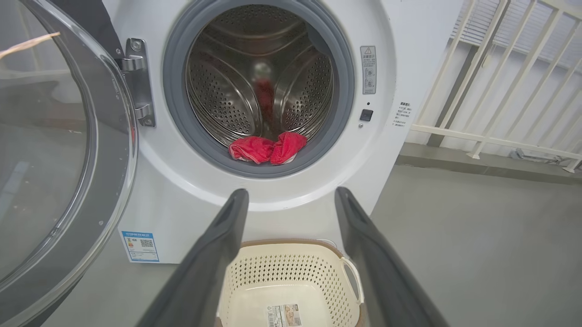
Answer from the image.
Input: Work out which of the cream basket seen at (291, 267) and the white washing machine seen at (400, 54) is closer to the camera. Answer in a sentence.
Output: Of the white washing machine seen at (400, 54) and the cream basket seen at (291, 267), the one nearer the lens is the white washing machine.
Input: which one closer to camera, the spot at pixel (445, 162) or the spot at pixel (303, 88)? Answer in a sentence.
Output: From the camera's viewpoint, the closer of the spot at pixel (445, 162) and the spot at pixel (303, 88) is the spot at pixel (303, 88).
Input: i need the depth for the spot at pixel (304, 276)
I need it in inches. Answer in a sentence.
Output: The depth of the spot at pixel (304, 276) is 24.6 in.
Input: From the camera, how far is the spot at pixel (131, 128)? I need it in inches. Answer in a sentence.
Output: From the look of it, the spot at pixel (131, 128) is 9.6 in from the camera.
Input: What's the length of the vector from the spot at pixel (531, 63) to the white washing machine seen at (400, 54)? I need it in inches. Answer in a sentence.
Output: The segment joining the spot at pixel (531, 63) and the white washing machine seen at (400, 54) has a length of 63.7 in.
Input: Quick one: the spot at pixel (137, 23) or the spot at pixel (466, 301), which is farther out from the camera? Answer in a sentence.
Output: Between the spot at pixel (466, 301) and the spot at pixel (137, 23), the greater distance from the camera belongs to the spot at pixel (466, 301).
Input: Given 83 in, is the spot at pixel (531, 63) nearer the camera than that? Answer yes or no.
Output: Yes
